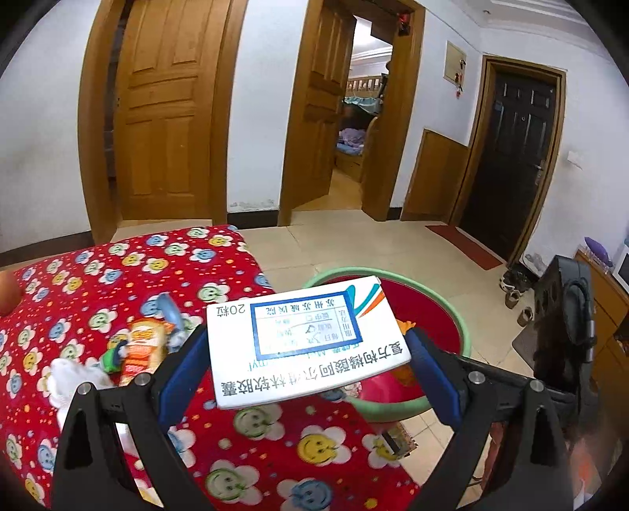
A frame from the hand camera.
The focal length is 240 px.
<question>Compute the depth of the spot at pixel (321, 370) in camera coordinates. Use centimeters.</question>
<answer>9.3</answer>
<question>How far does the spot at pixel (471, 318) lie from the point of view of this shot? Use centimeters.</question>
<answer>110.7</answer>
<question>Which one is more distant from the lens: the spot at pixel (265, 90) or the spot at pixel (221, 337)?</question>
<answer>spot at pixel (265, 90)</answer>
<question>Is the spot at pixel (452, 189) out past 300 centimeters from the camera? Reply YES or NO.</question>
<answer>NO</answer>
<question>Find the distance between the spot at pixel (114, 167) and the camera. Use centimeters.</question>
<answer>125.7</answer>
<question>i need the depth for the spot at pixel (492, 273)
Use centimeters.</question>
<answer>158.2</answer>
